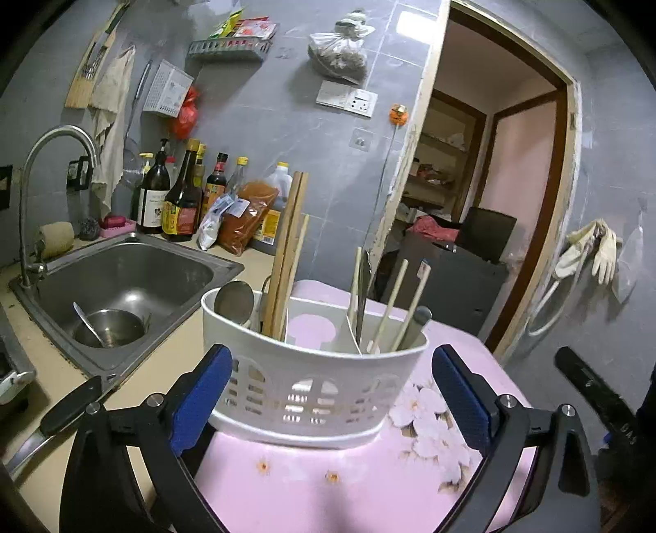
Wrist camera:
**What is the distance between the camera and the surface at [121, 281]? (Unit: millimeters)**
474 mm.

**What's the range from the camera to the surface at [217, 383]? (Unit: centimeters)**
9.1 cm.

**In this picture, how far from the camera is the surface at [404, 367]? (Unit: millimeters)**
188 mm.

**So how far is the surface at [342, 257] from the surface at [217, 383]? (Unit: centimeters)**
70.5 cm.

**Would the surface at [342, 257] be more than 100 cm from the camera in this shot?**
No.

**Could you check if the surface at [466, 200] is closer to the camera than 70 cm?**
No.

